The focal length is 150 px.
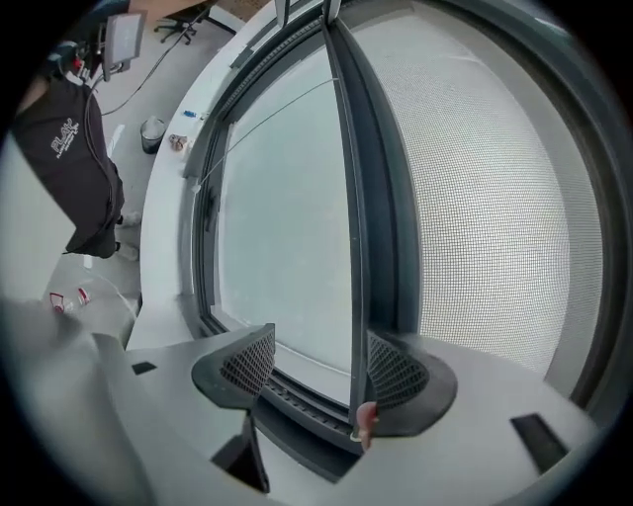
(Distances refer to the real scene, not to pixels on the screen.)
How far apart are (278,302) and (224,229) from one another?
331 millimetres

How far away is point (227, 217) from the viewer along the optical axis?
42.3 cm

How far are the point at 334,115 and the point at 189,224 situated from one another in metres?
1.09

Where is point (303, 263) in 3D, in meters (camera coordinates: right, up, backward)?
(-0.022, -0.018, -0.235)

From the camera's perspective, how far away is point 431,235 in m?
0.13

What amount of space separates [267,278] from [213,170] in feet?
1.59

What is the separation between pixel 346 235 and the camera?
19.0 cm

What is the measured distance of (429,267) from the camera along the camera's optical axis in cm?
13.0

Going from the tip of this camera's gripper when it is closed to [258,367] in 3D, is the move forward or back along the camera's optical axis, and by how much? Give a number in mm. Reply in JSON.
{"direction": "back", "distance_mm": 22}

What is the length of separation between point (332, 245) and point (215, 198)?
1.566 feet

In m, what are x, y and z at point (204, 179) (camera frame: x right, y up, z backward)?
(-0.412, 0.267, -0.438)

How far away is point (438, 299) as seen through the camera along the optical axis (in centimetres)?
12.2

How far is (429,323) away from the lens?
0.437 ft

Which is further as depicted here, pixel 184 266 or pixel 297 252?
pixel 184 266

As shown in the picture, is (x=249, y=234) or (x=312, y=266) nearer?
(x=312, y=266)

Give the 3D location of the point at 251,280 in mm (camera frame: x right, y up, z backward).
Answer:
(-153, -66, -332)

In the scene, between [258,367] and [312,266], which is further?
[312,266]

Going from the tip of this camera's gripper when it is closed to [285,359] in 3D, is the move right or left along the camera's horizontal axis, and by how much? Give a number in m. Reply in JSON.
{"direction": "left", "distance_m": 0.048}

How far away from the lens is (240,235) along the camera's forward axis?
36.7cm

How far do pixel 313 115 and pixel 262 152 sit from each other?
0.16 m

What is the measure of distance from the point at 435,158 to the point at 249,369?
250mm

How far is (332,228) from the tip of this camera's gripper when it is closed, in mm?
131

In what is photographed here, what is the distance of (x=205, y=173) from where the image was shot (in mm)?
438

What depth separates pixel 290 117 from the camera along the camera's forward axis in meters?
0.27

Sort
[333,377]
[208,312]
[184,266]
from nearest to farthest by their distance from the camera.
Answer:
[333,377], [208,312], [184,266]

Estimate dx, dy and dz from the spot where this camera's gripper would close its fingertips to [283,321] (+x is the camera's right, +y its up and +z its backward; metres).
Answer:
(-0.056, -0.078, -0.157)

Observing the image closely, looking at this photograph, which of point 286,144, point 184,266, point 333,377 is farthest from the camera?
point 184,266
